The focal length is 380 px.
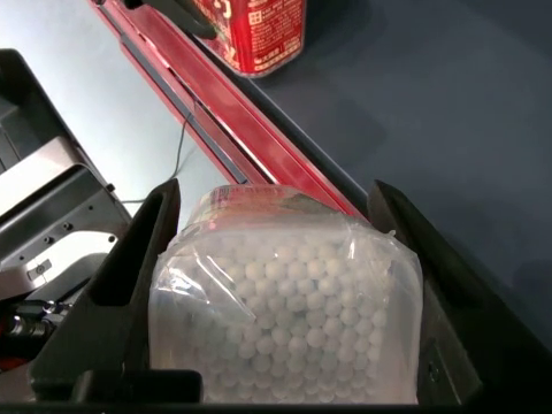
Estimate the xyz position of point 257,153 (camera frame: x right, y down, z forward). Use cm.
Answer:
(-1.4, -3.6, 25.6)

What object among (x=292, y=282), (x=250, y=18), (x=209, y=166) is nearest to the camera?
(x=292, y=282)

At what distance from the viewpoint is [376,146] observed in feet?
0.760

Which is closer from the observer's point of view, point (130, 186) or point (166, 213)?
point (166, 213)

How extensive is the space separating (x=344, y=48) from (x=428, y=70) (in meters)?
0.055

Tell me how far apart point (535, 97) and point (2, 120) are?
54.0 cm

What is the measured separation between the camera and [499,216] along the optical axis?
0.207 m

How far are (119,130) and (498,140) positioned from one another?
4.772ft

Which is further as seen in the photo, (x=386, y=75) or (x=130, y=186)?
(x=130, y=186)

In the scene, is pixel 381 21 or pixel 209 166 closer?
pixel 381 21

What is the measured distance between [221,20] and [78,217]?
12.13 inches

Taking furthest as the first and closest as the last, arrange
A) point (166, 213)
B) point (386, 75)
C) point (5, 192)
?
point (5, 192)
point (386, 75)
point (166, 213)

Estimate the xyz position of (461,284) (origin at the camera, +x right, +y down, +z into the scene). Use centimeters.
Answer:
(4.2, 1.8, 9.1)

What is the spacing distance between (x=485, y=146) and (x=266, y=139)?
128 mm

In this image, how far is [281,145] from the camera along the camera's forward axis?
24.7cm

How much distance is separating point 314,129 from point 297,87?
0.113 feet

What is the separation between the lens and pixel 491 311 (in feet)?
0.275

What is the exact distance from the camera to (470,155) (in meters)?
0.219

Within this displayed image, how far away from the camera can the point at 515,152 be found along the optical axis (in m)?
0.215

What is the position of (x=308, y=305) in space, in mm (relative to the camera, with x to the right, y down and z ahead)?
(7, 22, 86)

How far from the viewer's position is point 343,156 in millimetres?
233

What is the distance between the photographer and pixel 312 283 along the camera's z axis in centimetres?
8.6

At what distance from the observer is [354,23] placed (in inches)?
10.25
